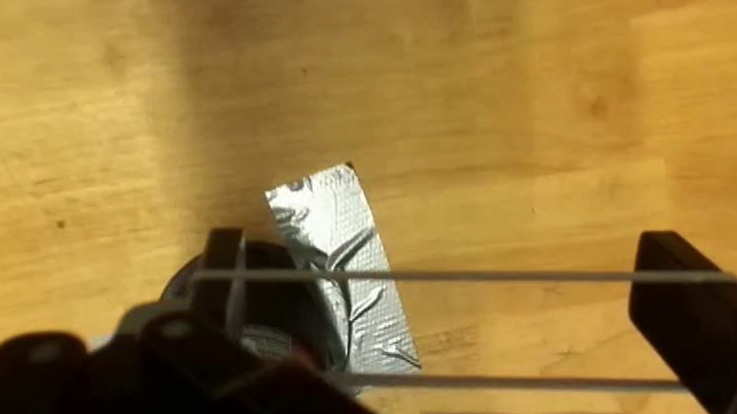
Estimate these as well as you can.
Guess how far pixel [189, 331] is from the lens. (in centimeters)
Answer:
Close to 11.4cm.
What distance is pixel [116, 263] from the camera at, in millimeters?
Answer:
380mm.
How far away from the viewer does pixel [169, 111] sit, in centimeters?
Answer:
The depth is 36.1cm.
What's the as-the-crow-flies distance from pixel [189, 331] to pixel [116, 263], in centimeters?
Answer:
About 28.6cm, straight-line.
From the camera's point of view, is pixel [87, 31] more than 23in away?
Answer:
No
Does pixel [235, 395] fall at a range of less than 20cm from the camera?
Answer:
Yes
